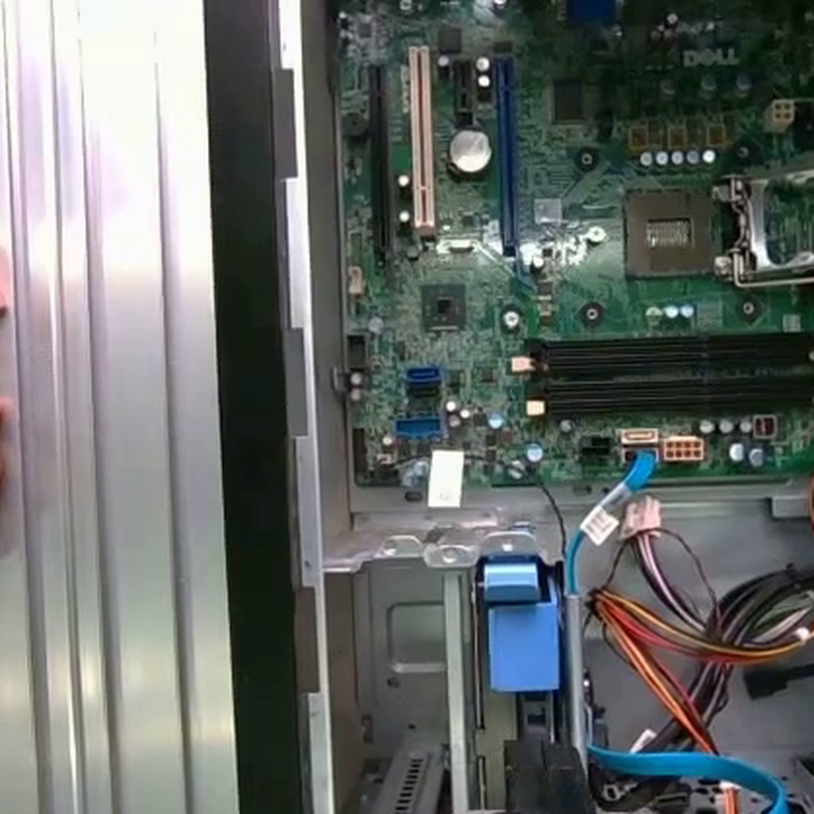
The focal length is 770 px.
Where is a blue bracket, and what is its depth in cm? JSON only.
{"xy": [520, 589], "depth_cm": 23.1}
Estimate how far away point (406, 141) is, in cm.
36.8
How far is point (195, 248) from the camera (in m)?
0.395
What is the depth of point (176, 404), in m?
0.398
